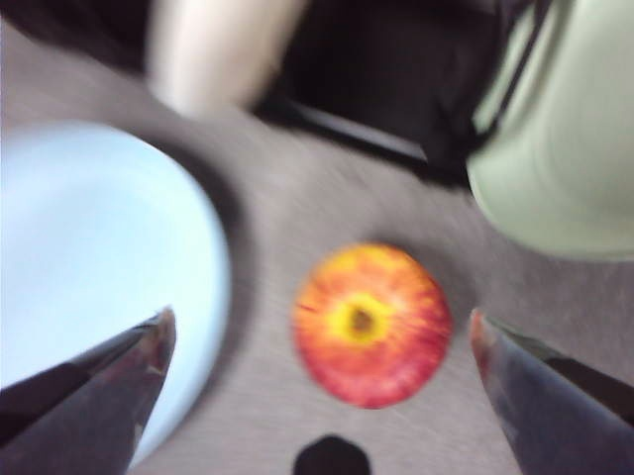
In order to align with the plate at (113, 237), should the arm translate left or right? left
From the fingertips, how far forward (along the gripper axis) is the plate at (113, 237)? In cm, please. around 14.0 cm
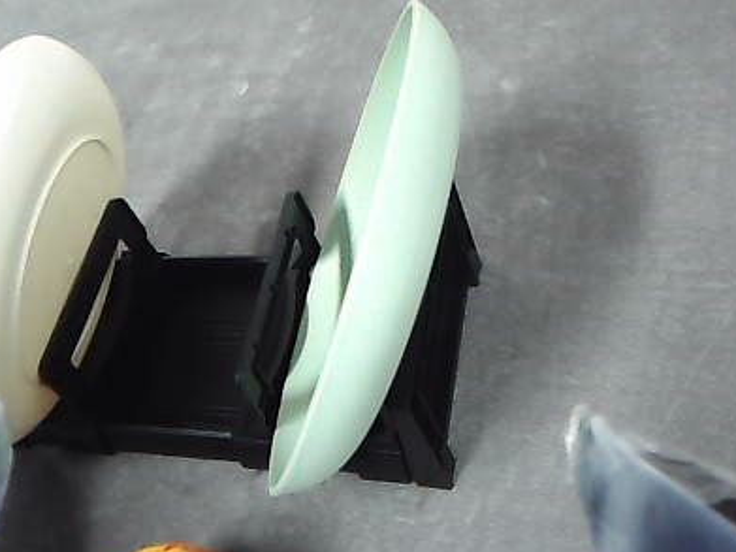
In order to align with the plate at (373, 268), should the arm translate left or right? right
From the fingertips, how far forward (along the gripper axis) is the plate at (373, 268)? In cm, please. around 11.8 cm
